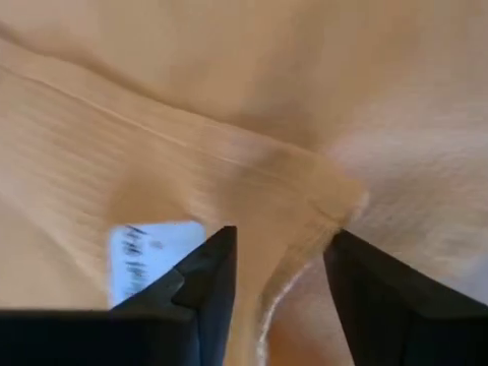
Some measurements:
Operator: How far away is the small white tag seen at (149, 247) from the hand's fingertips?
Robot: It's 5 centimetres.
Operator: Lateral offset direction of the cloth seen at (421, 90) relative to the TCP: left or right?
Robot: Right, judging by the image.
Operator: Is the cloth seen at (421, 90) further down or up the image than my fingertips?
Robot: The cloth seen at (421, 90) is further up in the image.
